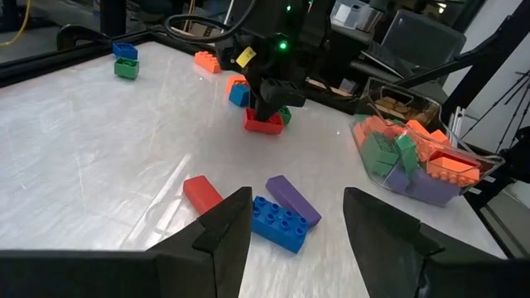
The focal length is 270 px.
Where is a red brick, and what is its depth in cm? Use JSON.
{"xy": [264, 126], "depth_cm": 44.5}
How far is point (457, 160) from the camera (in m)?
0.409
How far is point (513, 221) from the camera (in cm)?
223.0
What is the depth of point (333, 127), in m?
0.559
